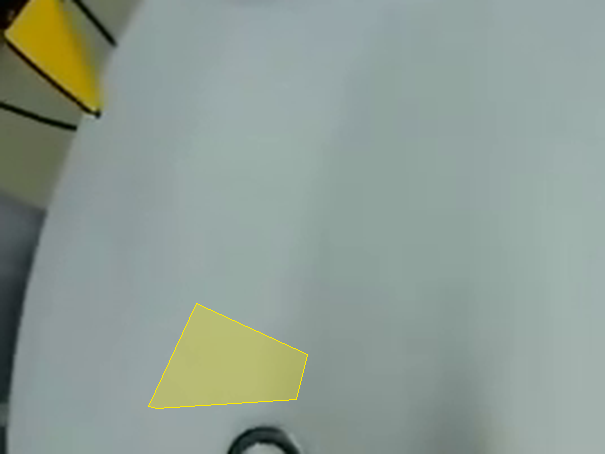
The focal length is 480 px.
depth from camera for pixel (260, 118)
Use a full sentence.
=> In this image, the depth of pixel (260, 118) is roughly 24.0 cm.
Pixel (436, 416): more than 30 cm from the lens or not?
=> no
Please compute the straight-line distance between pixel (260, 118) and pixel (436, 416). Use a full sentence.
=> In the real scene, pixel (260, 118) and pixel (436, 416) are separated by 16.3 cm, point to point.
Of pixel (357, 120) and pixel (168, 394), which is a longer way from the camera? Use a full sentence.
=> Looking at pixel (357, 120) and pixel (168, 394), the one further back is pixel (357, 120).
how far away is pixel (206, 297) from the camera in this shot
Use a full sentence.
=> The picture puts pixel (206, 297) at a depth of 20.5 cm.
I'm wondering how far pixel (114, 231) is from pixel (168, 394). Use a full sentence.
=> Pixel (168, 394) and pixel (114, 231) are 8.9 cm apart.
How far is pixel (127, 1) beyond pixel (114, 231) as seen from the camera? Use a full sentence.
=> Behind pixel (114, 231), at a greater camera distance, sits pixel (127, 1), by 135.6 cm.
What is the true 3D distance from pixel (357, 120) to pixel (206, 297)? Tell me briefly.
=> Straight-line distance, pixel (357, 120) to pixel (206, 297): 10.7 cm.
